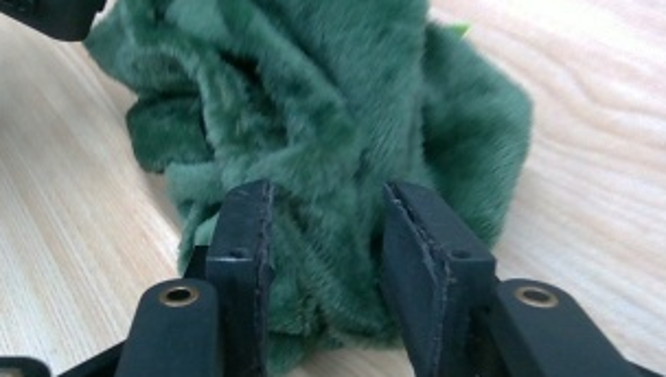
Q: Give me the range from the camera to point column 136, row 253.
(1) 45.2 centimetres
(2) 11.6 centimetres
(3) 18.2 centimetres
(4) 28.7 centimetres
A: (3) 18.2 centimetres
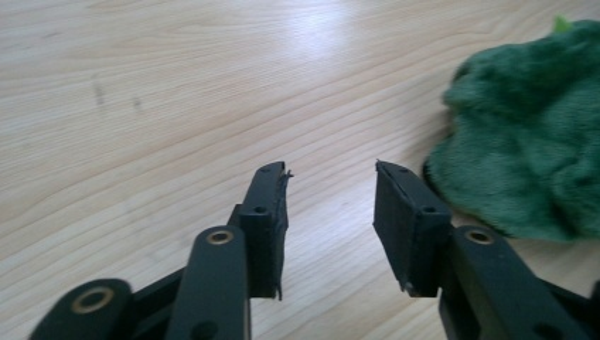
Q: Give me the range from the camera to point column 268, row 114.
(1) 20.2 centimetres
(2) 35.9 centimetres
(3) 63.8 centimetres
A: (1) 20.2 centimetres
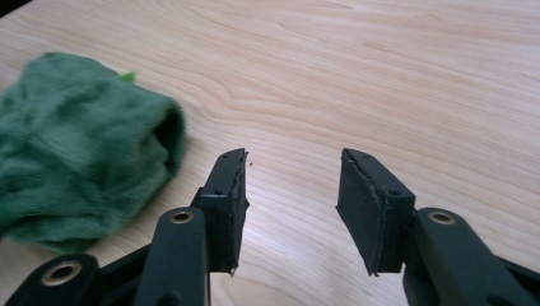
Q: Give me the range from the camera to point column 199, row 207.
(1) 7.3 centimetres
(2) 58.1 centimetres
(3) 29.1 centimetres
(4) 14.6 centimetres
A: (1) 7.3 centimetres
